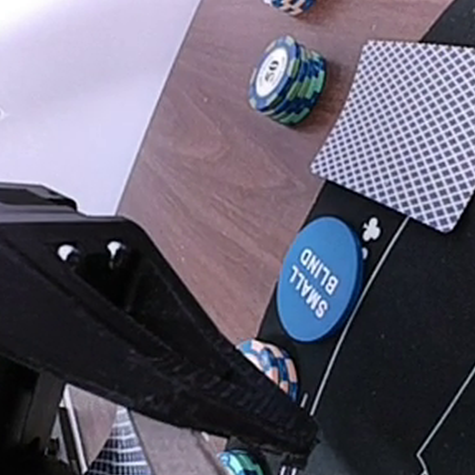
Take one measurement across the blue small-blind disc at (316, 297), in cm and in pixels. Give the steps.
Real size ≈ 5.0 cm
Endpoints: (305, 343), (336, 216)
Size in pixels = √((336 − 305)² + (343 − 216)²) = 131 px
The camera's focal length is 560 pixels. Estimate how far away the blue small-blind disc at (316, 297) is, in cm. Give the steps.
Depth = focal length × real size ÷ size in pixels = 560 × 5.0 ÷ 131 = 21.4 cm
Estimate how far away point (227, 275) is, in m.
0.291
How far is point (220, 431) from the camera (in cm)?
10.6
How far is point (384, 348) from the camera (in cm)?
18.1
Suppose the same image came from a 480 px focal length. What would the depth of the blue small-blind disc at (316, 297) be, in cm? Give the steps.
Depth = focal length × real size ÷ size in pixels = 480 × 5.0 ÷ 131 = 18.3 cm
